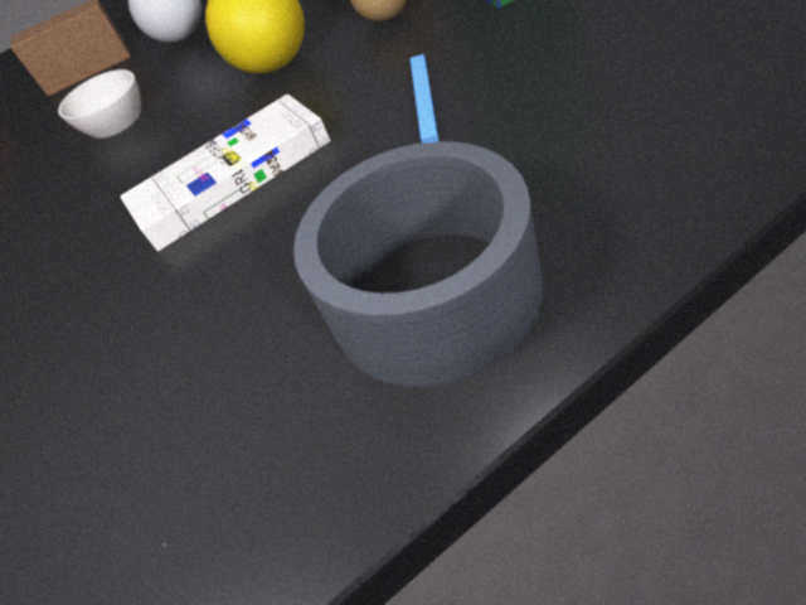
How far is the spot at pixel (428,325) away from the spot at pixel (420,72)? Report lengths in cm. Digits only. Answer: 23
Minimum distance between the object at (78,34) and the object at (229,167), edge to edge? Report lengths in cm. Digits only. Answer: 23
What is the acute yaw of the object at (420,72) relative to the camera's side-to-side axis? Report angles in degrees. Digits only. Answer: 86
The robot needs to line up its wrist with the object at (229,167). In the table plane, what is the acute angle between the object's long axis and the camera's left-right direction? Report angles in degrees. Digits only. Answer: 35
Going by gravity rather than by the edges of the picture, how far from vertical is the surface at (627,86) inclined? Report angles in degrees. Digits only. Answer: 90
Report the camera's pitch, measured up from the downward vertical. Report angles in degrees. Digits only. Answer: 43
